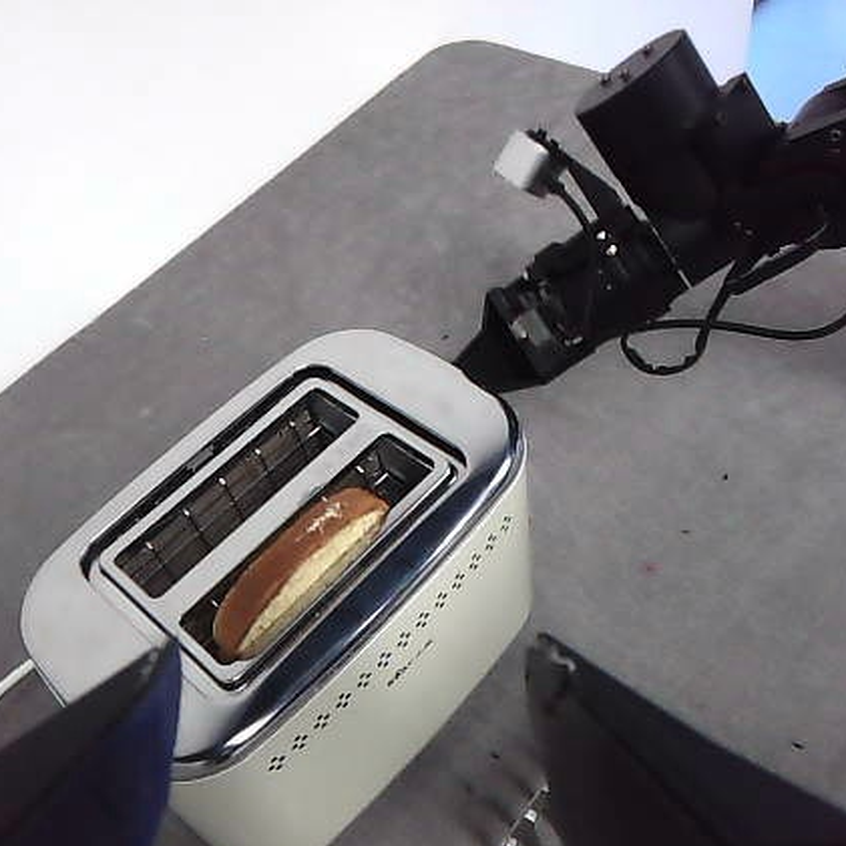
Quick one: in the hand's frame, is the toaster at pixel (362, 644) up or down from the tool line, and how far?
It's 136 mm down.
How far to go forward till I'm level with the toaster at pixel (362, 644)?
The toaster at pixel (362, 644) is 237 mm ahead.
